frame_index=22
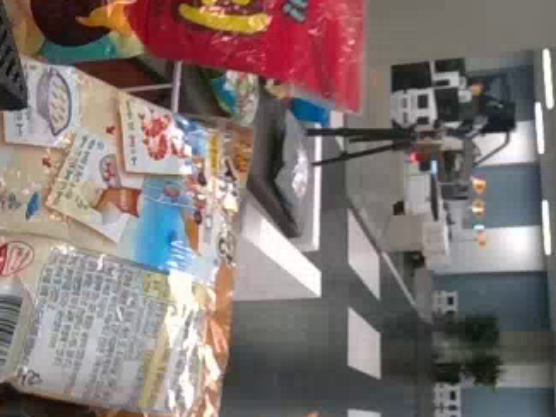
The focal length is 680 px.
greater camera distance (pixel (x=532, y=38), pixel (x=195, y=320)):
pixel (x=532, y=38)
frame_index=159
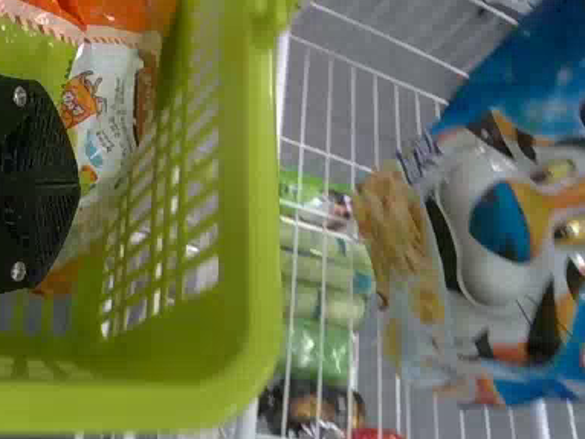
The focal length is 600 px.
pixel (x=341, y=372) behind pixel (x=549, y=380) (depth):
31.4cm
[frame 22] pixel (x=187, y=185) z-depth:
31.1cm
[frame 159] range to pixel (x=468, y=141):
40.9cm
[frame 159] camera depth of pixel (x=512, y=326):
36.5cm
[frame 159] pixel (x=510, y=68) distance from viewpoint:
40.1cm
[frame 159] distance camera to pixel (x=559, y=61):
36.9cm
